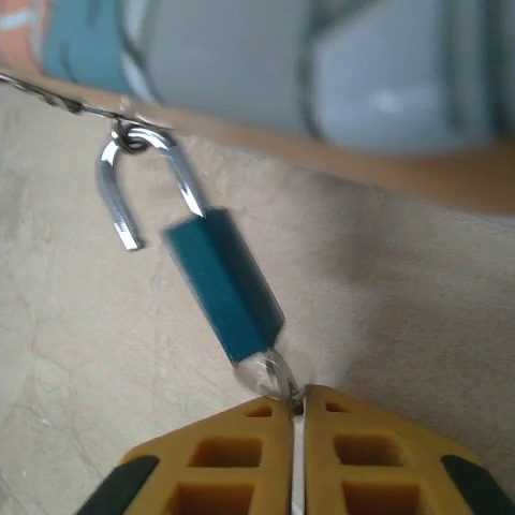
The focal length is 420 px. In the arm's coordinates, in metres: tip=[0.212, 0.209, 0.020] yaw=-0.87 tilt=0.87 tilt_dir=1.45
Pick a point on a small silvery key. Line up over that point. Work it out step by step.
Small silvery key: pixel (266, 373)
Spot straight below the gripper: (326, 409)
Gap right in the picture ≈ 0.003 m
Gap up in the picture ≈ 0.012 m
Picture right, in the arm's axes = (cos(yaw), sin(yaw)) = (cos(-0.87), sin(-0.87)) = (0.645, -0.764)
Picture up, in the arm's axes = (-sin(yaw), cos(yaw)) = (0.764, 0.645)
Move = gap right × picture right + gap up × picture up = 0.003 × (0.645, -0.764) + 0.012 × (0.764, 0.645) = (0.011, 0.005) m
Goal = tip + move = (0.212, 0.209) + (0.011, 0.005) = (0.223, 0.214) m
Distance to move = √(0.011² + 0.005²) = 0.012 m
Lined up before the move (within 0.02 m)? 0.012 < 0.02, so yes
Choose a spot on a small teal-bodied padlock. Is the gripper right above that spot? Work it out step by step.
Small teal-bodied padlock: pixel (221, 284)
Spot straight below the gripper: (326, 409)
Gap right in the picture ≈ 0.008 m, after correcting for the viewing angle (in raw pixels, the point is left of the landing spot)
Gap up in the picture ≈ 0.027 m
Picture right, in the arm's axes = (cos(yaw), sin(yaw)) = (cos(-0.87), sin(-0.87)) = (0.645, -0.764)
Picture up, in the arm's axes = (-sin(yaw), cos(yaw)) = (0.764, 0.645)
Move = gap right × picture right + gap up × picture up = 0.008 × (0.645, -0.764) + 0.027 × (0.764, 0.645) = (0.026, 0.011) m
Goal = tip + move = (0.212, 0.209) + (0.026, 0.011) = (0.238, 0.220) m
Distance to move = √(0.026² + 0.011²) = 0.028 m
Lined up (within 0.02 m)? 0.028 ≥ 0.02, so no
